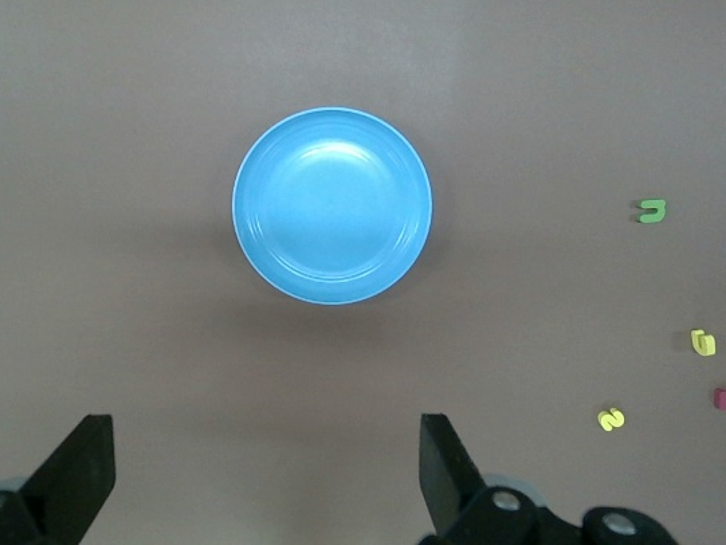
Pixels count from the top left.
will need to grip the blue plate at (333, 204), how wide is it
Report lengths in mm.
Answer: 197mm
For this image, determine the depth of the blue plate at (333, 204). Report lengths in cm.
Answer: 53.2cm
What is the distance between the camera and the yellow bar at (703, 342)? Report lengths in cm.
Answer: 53.7cm
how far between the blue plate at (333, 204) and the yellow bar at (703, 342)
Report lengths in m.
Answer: 0.412m
